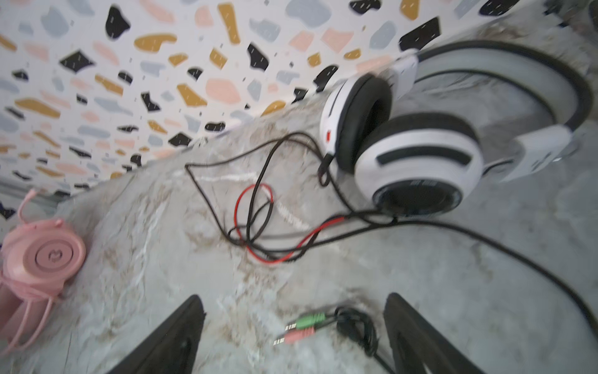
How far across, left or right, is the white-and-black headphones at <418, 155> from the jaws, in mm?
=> 94 mm right or so.
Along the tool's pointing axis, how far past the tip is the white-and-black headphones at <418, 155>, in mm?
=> That'd be 86 mm.
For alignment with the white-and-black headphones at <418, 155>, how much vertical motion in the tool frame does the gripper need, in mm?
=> Target offset 35 mm up.
